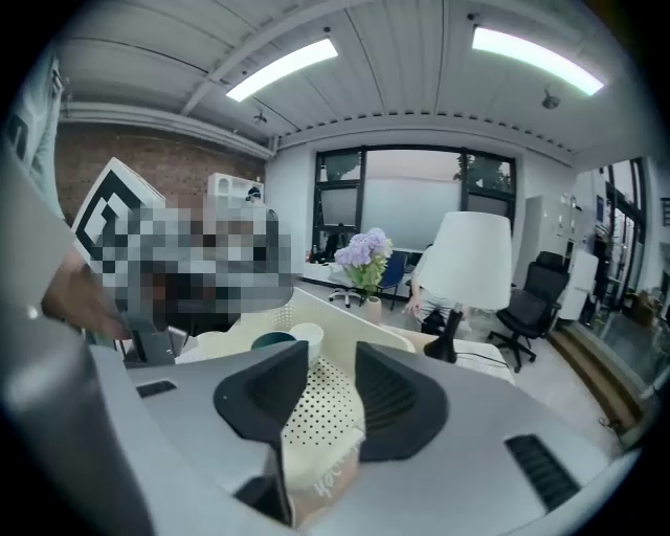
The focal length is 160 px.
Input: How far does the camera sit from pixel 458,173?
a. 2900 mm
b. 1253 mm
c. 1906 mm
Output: c.
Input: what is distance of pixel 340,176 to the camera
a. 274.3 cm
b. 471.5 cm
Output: a.
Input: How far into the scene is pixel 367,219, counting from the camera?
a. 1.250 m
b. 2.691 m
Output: b.
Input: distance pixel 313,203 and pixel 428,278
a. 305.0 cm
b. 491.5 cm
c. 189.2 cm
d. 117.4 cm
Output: a.
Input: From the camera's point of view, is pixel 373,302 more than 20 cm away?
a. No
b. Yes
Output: b.
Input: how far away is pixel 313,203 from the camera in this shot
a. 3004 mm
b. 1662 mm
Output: a.
